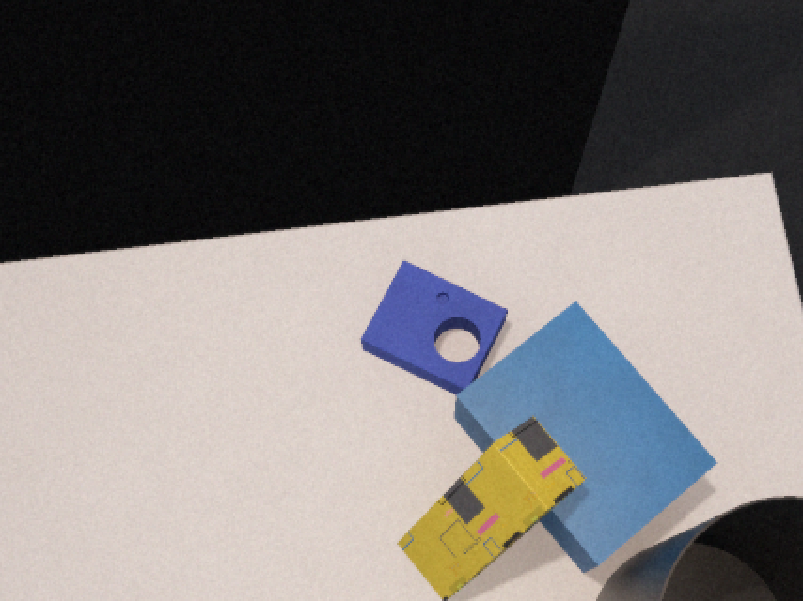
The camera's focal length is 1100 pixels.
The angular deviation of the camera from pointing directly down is 18°.
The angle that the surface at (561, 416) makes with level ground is 0°.
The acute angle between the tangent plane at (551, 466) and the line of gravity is 54°.
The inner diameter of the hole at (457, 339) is 2.9 cm.
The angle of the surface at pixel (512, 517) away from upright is 36°.
